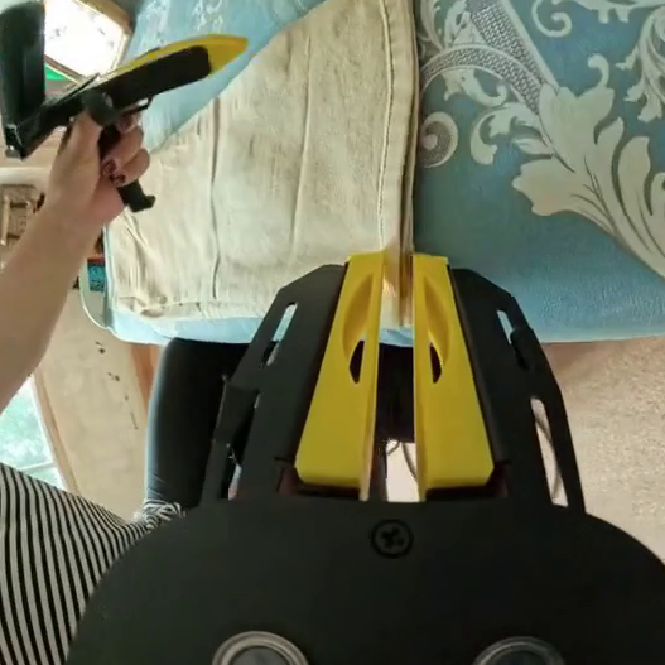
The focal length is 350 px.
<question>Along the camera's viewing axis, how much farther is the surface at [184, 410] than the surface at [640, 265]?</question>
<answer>The surface at [184, 410] is farther from the camera than the surface at [640, 265] by 39.4 centimeters.</answer>
